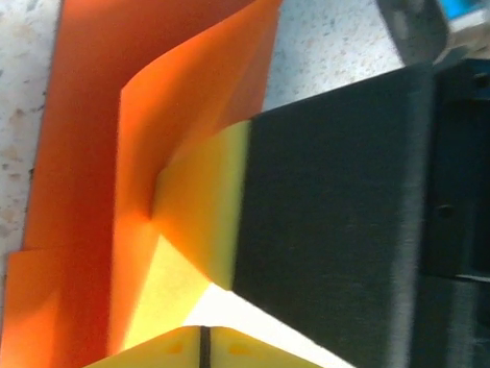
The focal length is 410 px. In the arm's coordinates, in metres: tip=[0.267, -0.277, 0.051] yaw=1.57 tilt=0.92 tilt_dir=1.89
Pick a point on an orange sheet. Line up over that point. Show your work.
Orange sheet: pixel (166, 37)
Spot straight below the gripper: (105, 299)
Gap right in the image ~ 0.028 m
Gap up in the image ~ 0.074 m
Image right, in the arm's axes = (cos(yaw), sin(yaw)) = (cos(1.57), sin(1.57)) = (0.001, 1.000)
Image up, in the arm's axes = (-sin(yaw), cos(yaw)) = (-1.000, 0.001)
Move = gap right * image right + gap up * image up = 0.028 * (0.001, 1.000) + 0.074 * (-1.000, 0.001) = (-0.074, 0.028) m
New position = tip + move = (0.267, -0.277) + (-0.074, 0.028) = (0.193, -0.249) m
Distance to move = sqrt((-0.074)**2 + 0.028**2) = 0.079 m
Lined up before moving (within 0.02 m)? 0.079 >= 0.02, so no
